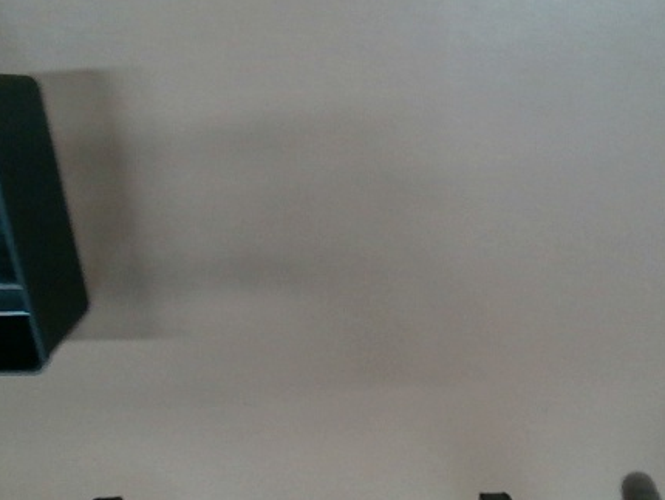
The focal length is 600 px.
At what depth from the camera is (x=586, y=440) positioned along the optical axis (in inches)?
22.48

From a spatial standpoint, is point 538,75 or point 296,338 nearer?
point 538,75

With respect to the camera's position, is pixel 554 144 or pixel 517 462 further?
pixel 517 462

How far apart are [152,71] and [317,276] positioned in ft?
0.727

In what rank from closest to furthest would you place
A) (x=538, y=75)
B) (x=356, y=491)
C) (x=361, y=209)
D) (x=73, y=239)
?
(x=538, y=75) < (x=361, y=209) < (x=73, y=239) < (x=356, y=491)

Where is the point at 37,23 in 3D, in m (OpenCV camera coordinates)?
(-0.241, -0.184, 0.501)

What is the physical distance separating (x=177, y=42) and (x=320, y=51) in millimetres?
117

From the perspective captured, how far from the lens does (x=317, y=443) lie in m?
0.607

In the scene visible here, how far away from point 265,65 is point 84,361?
34.8 cm

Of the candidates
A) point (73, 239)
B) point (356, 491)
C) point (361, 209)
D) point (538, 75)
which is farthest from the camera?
point (356, 491)

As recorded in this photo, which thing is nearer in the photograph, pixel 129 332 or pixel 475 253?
pixel 475 253

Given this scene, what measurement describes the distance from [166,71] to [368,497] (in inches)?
18.19

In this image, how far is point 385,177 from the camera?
510 mm

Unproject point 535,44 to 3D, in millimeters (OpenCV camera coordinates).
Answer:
(156, -157, 463)

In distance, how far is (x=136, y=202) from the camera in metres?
0.543

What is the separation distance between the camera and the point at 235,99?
1.650 ft

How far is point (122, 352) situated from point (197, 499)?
191mm

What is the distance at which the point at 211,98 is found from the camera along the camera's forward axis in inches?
19.87

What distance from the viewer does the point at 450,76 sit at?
1.568 feet

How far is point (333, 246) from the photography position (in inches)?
21.08

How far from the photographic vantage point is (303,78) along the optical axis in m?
0.491

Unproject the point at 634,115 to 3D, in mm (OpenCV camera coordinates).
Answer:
(238, -106, 471)

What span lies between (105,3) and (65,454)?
46.4 cm
